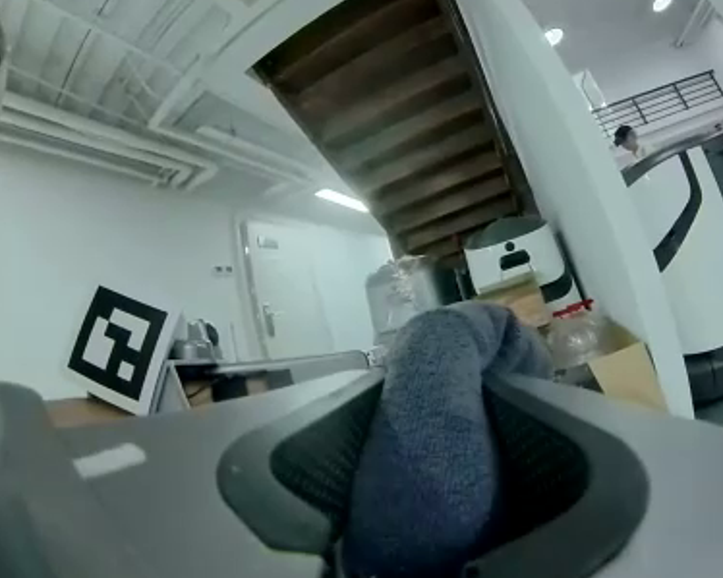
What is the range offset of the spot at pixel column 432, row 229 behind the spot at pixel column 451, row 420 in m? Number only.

2.64

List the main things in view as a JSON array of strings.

["blue-grey cloth", "gripper", "black-and-white square marker", "staircase", "door", "ceiling pipes", "ceiling lights", "railing", "person", "box"]

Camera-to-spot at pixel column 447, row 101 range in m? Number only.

1.68

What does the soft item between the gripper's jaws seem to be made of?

It seems to be made of a soft, fuzzy fabric.

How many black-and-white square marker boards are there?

Just one

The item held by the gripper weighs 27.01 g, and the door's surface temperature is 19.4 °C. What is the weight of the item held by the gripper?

The item held by the gripper weighs 27.01 g.

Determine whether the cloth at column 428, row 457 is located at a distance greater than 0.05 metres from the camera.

Yep.

